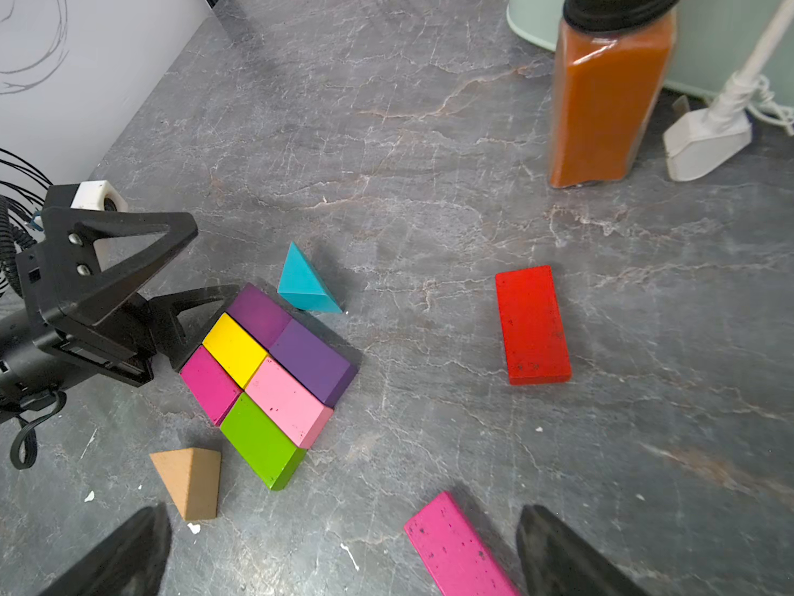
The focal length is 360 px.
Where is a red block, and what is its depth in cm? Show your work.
Pixel: (528, 304)
Edges: (523, 269), (541, 383)
Span in pixels = √((541 - 523)² + (383 - 269)²) = 115 px
Physical span ≈ 6.2 cm
Distance from the camera = focal length · physical span / span in pixels = 360 · 6.2 / 115 = 19.4 cm
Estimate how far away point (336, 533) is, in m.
0.213
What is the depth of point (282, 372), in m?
0.250
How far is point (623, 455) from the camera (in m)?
0.174
